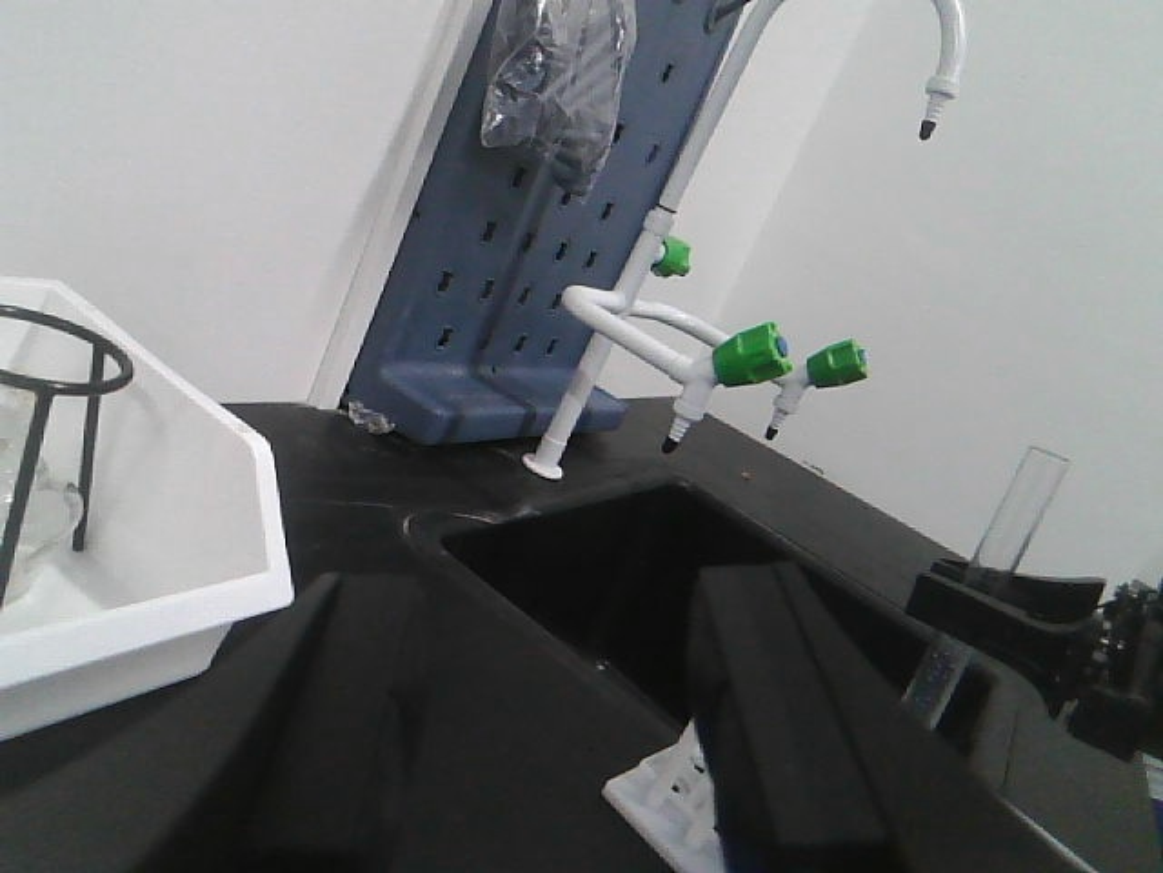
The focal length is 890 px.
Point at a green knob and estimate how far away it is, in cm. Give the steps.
Position in the image: (753, 359)
Opposite edges: (714, 369), (785, 345)
Size in pixels = √((785 − 714)² + (369 − 345)²) = 75 px
True size ≈ 5.4 cm
Depth = focal length × true size ÷ size in pixels = 890 × 5.4 ÷ 75 = 64.1 cm
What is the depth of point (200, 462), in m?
0.420
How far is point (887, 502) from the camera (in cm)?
137.8
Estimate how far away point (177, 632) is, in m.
0.358
